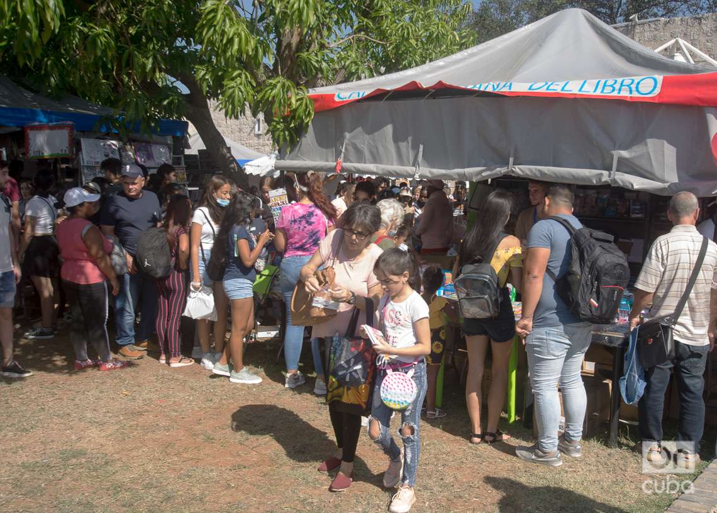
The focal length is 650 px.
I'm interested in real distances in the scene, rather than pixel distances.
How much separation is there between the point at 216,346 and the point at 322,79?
380 centimetres

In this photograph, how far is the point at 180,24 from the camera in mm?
7512

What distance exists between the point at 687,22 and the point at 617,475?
53.6 ft

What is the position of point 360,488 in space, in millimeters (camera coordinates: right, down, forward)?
(13, 1409, 3949)

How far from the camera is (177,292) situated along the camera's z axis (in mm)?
6172

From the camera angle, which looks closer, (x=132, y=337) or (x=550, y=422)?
(x=550, y=422)

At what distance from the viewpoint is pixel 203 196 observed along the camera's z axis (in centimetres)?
592

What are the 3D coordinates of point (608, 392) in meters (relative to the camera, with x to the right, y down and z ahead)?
(1.90, 1.03, 4.93)

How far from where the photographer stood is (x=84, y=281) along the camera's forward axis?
18.7 ft

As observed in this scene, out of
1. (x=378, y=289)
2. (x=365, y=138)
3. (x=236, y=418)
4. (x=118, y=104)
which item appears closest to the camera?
(x=378, y=289)

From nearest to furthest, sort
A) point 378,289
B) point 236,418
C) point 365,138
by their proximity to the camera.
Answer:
point 378,289 → point 236,418 → point 365,138

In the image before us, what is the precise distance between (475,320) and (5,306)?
3.88 meters

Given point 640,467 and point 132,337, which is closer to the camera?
point 640,467

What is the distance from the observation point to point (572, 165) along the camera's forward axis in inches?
192

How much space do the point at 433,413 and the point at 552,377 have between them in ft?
3.97

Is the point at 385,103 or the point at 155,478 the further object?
the point at 385,103

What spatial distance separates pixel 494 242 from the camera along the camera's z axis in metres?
4.41

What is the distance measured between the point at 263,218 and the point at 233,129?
25.2m

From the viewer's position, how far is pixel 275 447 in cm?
454

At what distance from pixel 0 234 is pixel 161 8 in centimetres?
297

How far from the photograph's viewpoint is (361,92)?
235 inches

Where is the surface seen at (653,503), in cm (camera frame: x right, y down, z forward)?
(176, 147, 387)

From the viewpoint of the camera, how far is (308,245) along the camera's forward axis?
543cm
